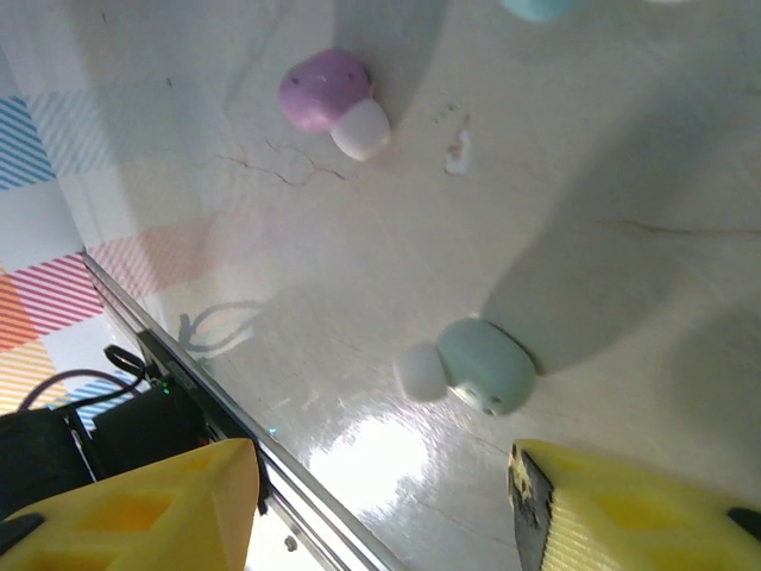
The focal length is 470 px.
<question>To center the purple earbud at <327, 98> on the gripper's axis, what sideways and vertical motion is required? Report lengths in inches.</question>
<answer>left 0.4, up 2.6</answer>
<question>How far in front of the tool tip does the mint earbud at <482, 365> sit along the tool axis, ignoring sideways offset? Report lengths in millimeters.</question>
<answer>8</answer>
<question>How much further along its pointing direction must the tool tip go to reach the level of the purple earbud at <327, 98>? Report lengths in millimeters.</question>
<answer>32</answer>
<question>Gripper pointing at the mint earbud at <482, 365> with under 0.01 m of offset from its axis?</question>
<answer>no</answer>
